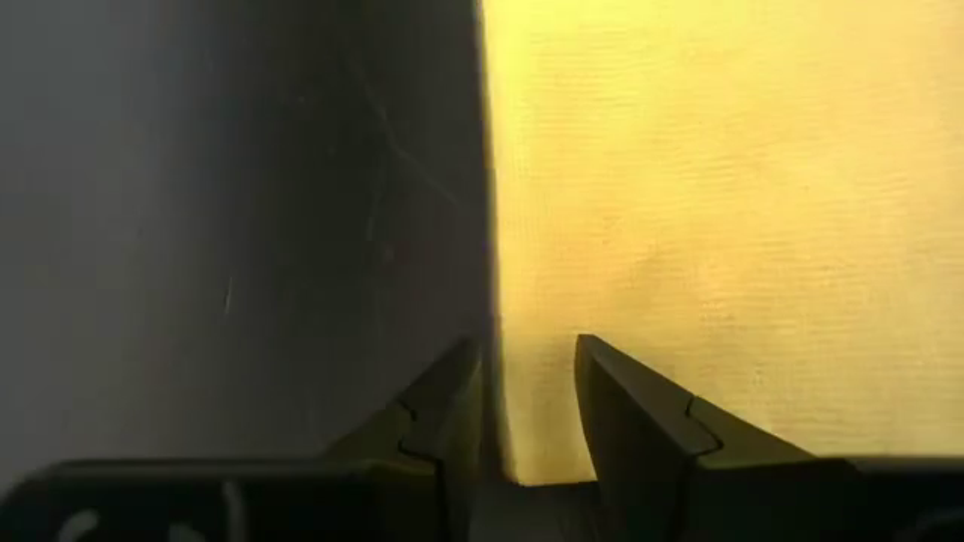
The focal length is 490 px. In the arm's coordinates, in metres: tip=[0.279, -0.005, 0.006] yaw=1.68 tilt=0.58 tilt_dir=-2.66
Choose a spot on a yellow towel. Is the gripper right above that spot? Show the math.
Yellow towel: at (728, 133)
Going straight down, the gripper lands at: (536, 361)
Error right in the picture: about 0.049 m
Error up in the picture: about 0.055 m
Picture right, in the arm's axes = (cos(yaw), sin(yaw)) = (cos(1.68), sin(1.68)) = (-0.109, 0.994)
Picture up, in the arm's axes = (-sin(yaw), cos(yaw)) = (-0.994, -0.109)
Move = error right * picture right + error up * picture up = 0.049 * (-0.109, 0.994) + 0.055 * (-0.994, -0.109) = (-0.060, 0.043) m
New position = tip + move = (0.279, -0.005) + (-0.060, 0.043) = (0.219, 0.038) m
Length of the move = sqrt((-0.060)^2 + 0.043^2) = 0.074 m
Lined up (within 0.02 m)? 0.074 >= 0.02, so no
